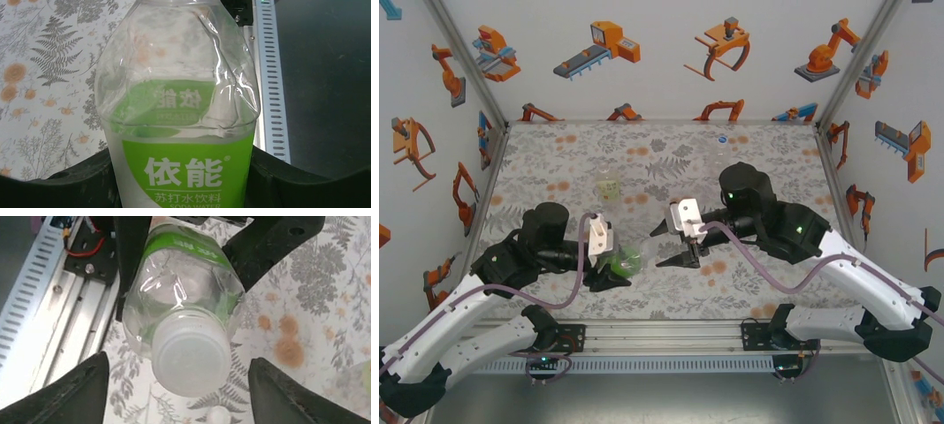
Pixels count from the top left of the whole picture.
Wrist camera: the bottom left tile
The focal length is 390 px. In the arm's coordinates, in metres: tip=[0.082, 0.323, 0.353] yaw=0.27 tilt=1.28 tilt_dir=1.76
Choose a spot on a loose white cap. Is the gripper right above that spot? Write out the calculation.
Loose white cap: pixel (217, 419)
Spot straight below the gripper: (175, 367)
Offset right in the image: about 0.132 m
Offset up in the image: about 0.032 m, after correcting for the viewing angle (in raw pixels, the point is below the landing spot)
Image right, in the arm's axes = (cos(yaw), sin(yaw)) = (cos(0.27), sin(0.27)) = (0.964, 0.267)
Image up, in the arm's axes = (-sin(yaw), cos(yaw)) = (-0.267, 0.964)
Move = offset right * image right + offset up * image up = 0.132 * (0.964, 0.267) + 0.032 * (-0.267, 0.964) = (0.119, 0.066) m
Goal = tip + move = (0.082, 0.323) + (0.119, 0.066) = (0.201, 0.389) m
Distance to move = sqrt(0.119^2 + 0.066^2) = 0.136 m
Lined up (within 0.02 m)? 0.136 >= 0.02, so no
